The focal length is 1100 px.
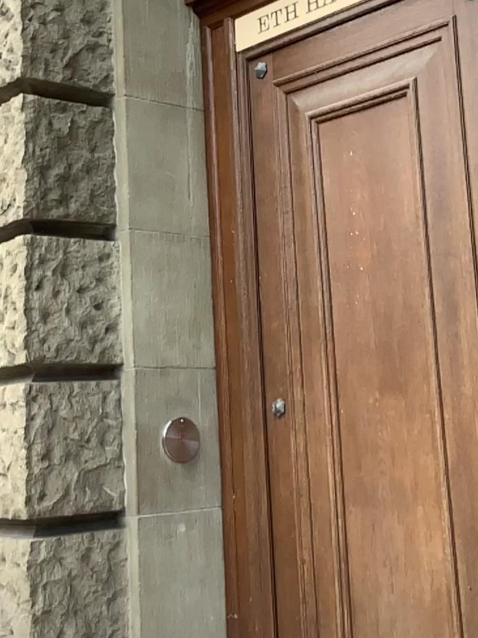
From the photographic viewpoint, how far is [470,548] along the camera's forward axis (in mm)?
3357

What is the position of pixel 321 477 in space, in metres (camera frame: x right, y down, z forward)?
(0.28, 0.54, 3.80)

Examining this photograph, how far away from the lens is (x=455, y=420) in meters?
3.41

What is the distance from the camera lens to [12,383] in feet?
12.6

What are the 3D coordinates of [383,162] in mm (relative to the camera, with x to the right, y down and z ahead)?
(484, -523, 3658)

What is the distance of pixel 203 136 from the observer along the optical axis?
4.26 m

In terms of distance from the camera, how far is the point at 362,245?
146 inches

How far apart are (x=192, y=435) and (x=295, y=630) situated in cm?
78

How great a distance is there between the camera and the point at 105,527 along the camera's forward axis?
388 centimetres

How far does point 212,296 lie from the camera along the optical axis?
4.18m

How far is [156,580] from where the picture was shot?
3942 mm

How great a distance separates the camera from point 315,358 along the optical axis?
3840 millimetres

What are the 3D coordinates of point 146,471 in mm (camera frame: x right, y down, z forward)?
(-328, 539, 3959)
